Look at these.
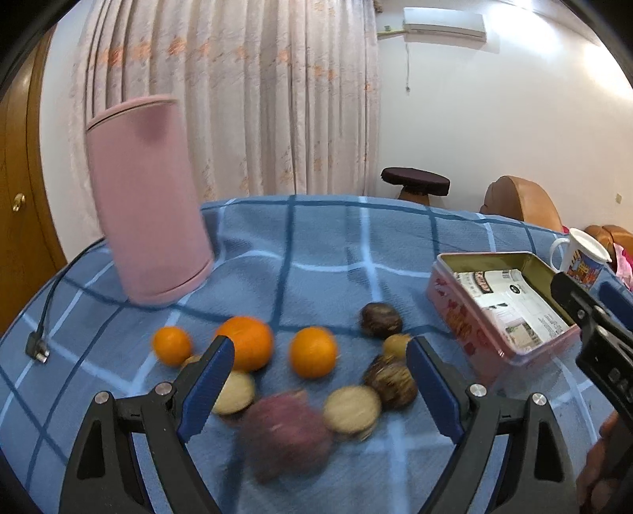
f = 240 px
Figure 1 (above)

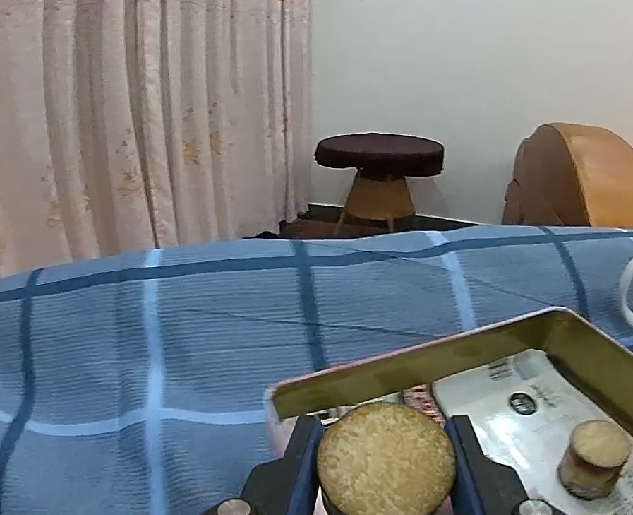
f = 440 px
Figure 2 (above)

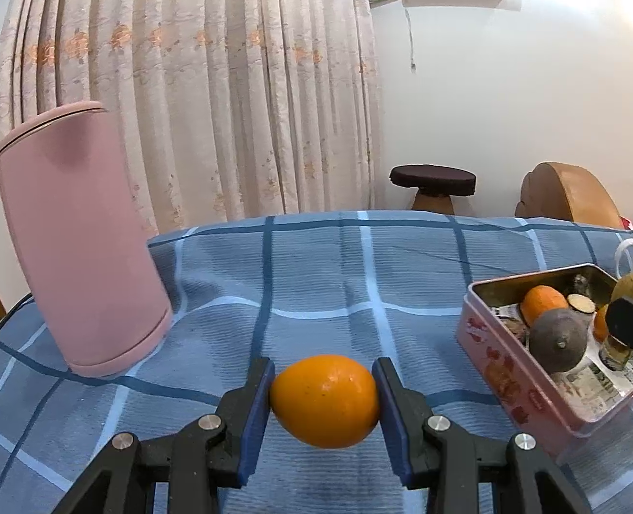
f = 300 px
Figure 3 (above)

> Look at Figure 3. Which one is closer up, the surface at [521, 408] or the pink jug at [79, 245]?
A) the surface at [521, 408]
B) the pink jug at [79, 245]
A
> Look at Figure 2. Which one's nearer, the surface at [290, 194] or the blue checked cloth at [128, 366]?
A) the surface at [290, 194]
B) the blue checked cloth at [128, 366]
B
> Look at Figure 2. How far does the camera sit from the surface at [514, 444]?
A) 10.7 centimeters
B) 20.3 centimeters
B
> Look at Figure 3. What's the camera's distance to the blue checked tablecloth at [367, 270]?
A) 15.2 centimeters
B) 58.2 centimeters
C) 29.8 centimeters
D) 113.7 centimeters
C
